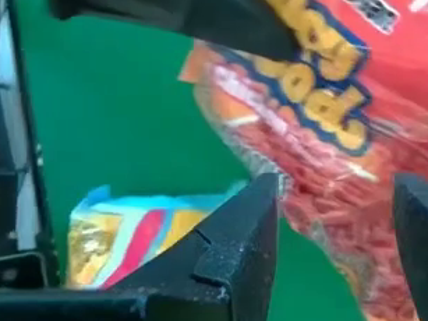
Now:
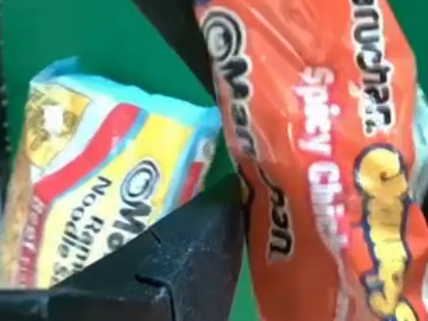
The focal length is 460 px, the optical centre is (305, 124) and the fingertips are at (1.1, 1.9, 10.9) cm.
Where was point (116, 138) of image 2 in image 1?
[148, 241]
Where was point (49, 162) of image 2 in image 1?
[93, 279]
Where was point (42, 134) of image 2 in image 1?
[84, 257]
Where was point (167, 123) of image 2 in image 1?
[191, 214]
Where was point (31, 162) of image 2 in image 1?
[78, 283]
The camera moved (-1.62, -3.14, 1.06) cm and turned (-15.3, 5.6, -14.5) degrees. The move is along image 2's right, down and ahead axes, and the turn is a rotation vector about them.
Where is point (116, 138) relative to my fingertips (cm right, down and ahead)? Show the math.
Match in image 1: (148, 241)
Lens distortion: small
Corrected for the turn = (148, 241) rotated by (15.3, -5.6, 14.5) degrees = (90, 70)
Shift in y = 70 - 138 = -68 px
Pixels from centre = 70 - 124 = -54 px
Depth = (focal length × move down - pixels from centre × move ahead) / shift = (460 × (-3.14) - (-54) × 1.06) / (-68) = (-1444.4 - (-57.24)) / (-68) = -1387.16 / (-68) = 20.4 cm
Right of the camera = (x - centre x) × depth / focal length = (116 - 305) × 20.4 / 460 = -8.4 cm
Down from the camera = (y - centre y) × depth / focal length = (138 - 124) × 20.4 / 460 = 0.6 cm
Offset = (right, down, depth) - fingertips = (-8.4, 0.6, 20.4) - (1.1, 1.9, 10.9) = (-9.5, -1.3, 9.5) cm
Would the fingertips close on that exact spot? no
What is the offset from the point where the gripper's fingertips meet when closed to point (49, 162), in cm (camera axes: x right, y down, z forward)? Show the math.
Match in image 1: (93, 279)
Lens distortion: small
Corrected for the turn = (93, 279) rotated by (15.3, -5.6, 14.5) degrees = (28, 93)
Shift in y = 93 - 162 = -69 px
Pixels from centre = 93 - 124 = -31 px
Depth = (focal length × move down - pixels from centre × move ahead) / shift = (460 × (-3.14) - (-31) × 1.06) / (-69) = (-1444.4 - (-32.86)) / (-69) = -1411.54 / (-69) = 20.5 cm
Right of the camera = (x - centre x) × depth / focal length = (49 - 305) × 20.5 / 460 = -11.4 cm
Down from the camera = (y - centre y) × depth / focal length = (162 - 124) × 20.5 / 460 = 1.7 cm
Offset = (right, down, depth) - fingertips = (-11.4, 1.7, 20.5) - (1.1, 1.9, 10.9) = (-12.5, -0.2, 9.6) cm
Would the fingertips close on that exact spot? no
